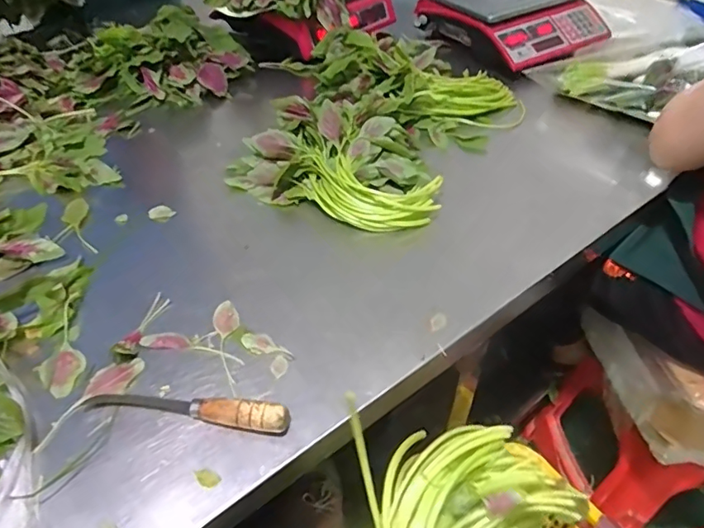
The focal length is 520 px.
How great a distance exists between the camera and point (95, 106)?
904mm

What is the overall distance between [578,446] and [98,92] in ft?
4.339

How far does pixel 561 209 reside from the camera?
0.754m

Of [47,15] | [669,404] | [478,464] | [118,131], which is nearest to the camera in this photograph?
[478,464]

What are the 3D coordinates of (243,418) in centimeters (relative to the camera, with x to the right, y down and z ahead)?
(-10.2, 14.6, 49.1)

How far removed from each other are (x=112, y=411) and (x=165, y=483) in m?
0.099

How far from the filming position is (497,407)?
1.161m

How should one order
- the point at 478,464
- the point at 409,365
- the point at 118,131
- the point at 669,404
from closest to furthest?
the point at 478,464, the point at 409,365, the point at 669,404, the point at 118,131

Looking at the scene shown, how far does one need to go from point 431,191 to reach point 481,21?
1.542 ft

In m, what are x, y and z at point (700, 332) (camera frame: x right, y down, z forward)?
(0.448, 0.088, 0.673)

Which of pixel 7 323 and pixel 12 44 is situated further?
pixel 12 44

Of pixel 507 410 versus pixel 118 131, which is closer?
pixel 118 131

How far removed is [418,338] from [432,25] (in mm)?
805

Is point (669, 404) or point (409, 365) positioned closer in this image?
point (409, 365)

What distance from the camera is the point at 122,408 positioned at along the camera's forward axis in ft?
1.702

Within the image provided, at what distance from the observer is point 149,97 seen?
922 mm

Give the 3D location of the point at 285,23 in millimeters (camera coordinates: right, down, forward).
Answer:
(-125, -451, 978)

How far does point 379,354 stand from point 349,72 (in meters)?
0.510

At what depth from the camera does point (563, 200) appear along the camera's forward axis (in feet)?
2.539

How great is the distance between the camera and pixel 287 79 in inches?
42.39

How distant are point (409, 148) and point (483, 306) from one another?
0.302 metres

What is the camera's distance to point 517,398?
115.3 centimetres

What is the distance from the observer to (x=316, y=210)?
73.3 centimetres
